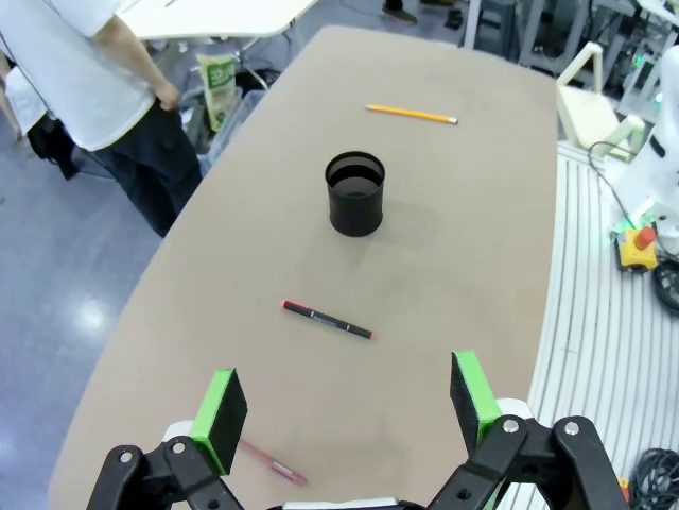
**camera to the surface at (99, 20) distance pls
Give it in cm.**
Around 60.7 cm.

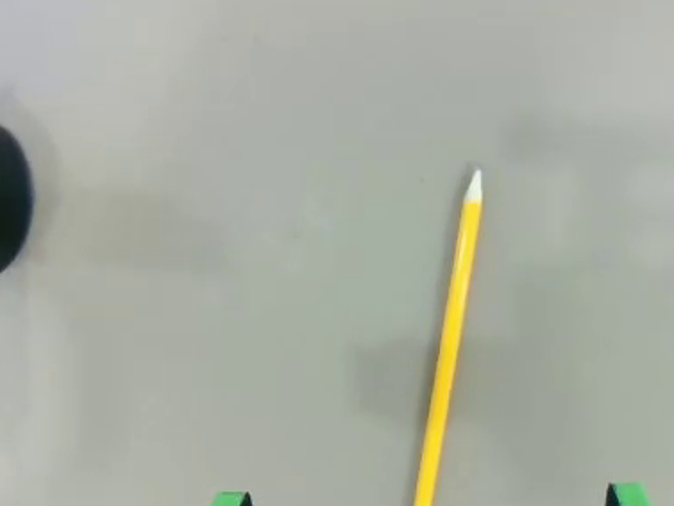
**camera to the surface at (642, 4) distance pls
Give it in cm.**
Around 25.5 cm.

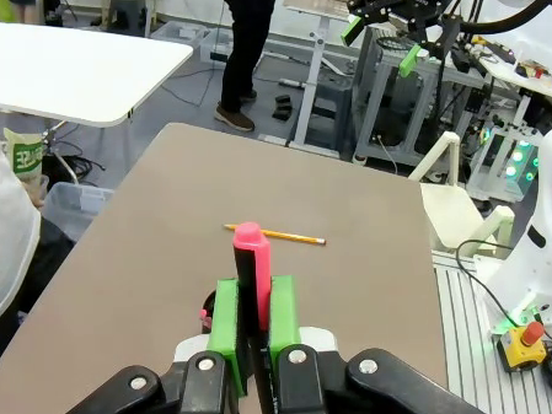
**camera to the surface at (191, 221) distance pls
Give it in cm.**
Around 76.6 cm.

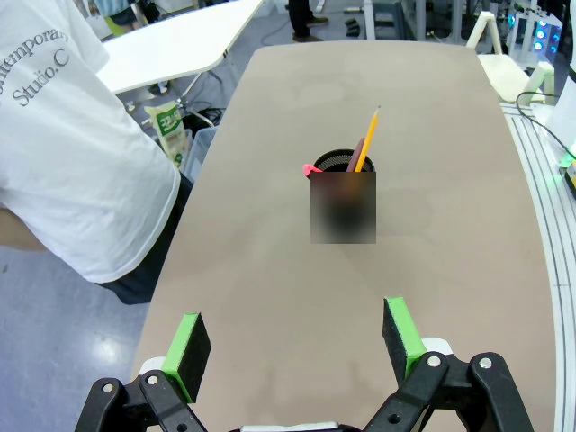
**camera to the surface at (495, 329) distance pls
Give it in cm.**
Around 35.3 cm.

